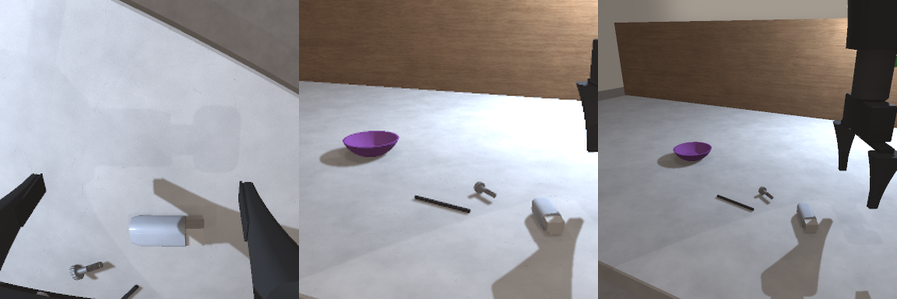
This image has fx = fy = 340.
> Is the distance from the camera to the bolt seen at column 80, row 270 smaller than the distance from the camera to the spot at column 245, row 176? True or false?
false
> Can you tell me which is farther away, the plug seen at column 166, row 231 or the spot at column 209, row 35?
the spot at column 209, row 35
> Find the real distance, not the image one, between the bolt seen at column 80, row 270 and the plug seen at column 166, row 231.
0.104 m
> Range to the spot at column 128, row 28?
0.197 m
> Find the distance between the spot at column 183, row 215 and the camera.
0.257 m
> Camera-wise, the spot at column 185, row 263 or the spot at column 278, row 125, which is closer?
the spot at column 278, row 125
